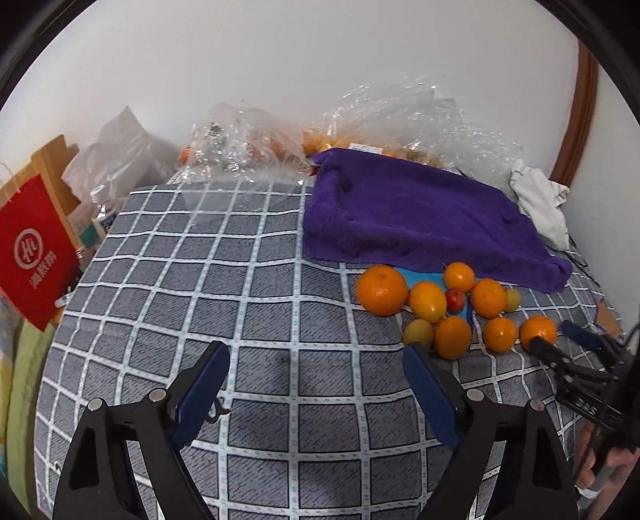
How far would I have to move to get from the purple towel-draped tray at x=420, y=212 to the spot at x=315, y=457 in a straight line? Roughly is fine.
299 mm.
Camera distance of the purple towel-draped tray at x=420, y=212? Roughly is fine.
299 mm.
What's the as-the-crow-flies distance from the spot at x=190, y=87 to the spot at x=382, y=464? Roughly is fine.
642 mm.
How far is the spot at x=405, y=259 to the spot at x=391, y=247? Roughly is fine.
21 mm.
